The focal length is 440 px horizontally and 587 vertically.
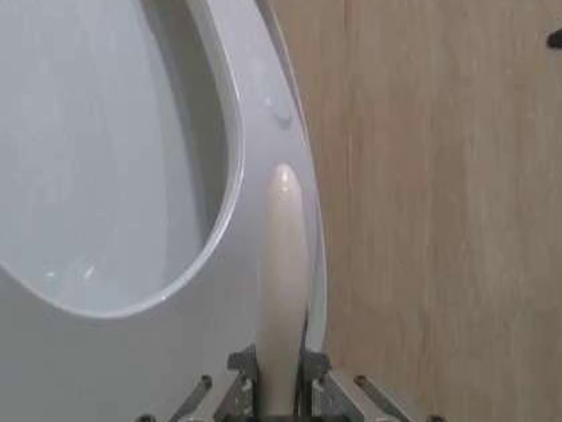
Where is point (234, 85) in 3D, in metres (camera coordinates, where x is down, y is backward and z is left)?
(-0.070, -0.322, 0.035)

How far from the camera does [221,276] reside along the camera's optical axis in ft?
0.90

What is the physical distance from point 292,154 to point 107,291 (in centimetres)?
15.8

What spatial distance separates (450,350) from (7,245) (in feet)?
1.71

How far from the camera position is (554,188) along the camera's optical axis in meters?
0.52

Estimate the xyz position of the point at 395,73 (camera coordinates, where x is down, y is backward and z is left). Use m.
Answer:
(-0.157, -0.669, -0.171)

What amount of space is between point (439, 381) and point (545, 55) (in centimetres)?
33.3

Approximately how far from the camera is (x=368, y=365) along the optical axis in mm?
643

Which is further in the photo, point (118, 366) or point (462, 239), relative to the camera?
point (462, 239)

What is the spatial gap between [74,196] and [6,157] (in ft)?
0.14

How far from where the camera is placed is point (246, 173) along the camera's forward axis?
30.4 cm

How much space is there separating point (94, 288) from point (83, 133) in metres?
0.08

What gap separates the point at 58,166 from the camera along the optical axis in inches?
10.67

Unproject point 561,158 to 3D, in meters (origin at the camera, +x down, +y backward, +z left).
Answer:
(-0.046, -0.521, -0.328)

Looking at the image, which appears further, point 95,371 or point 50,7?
point 50,7

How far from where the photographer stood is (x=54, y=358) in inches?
7.80

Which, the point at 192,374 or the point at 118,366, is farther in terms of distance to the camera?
the point at 192,374

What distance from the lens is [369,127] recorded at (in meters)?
0.69

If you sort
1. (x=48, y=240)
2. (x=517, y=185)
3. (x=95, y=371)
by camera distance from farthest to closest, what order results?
(x=517, y=185) > (x=48, y=240) > (x=95, y=371)

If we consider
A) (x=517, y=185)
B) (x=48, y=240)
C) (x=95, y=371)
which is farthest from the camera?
(x=517, y=185)

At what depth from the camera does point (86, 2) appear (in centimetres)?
32.0

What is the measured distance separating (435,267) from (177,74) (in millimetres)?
406

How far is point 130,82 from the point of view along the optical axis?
334 mm
